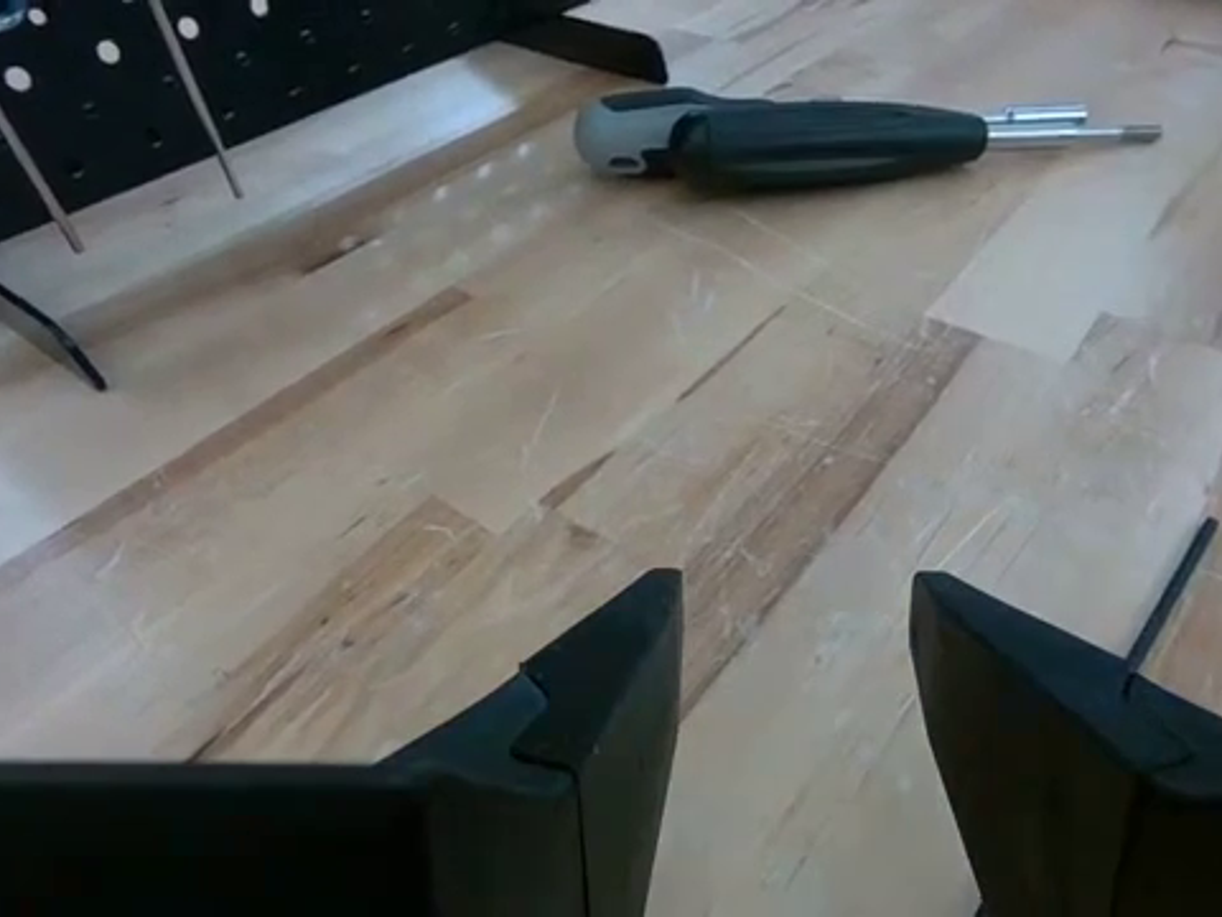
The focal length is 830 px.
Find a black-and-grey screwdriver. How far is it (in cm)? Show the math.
Pixel: (739, 143)
Edge pixels: (866, 183), (869, 104)
Size in pixels = √((869 − 866)² + (183 − 104)²) = 79 px
True size ≈ 2.8 cm
Depth = focal length × true size / size in pixels = 830 × 2.8 / 79 = 29.4 cm
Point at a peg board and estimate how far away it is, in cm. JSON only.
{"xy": [286, 54], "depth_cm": 29.1}
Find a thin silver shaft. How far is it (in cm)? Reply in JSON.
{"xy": [199, 103], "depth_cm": 27.0}
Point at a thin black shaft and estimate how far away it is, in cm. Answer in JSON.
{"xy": [1207, 526], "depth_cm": 19.2}
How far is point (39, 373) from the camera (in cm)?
23.6
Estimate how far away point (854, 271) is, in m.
0.269
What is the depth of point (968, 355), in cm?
23.7
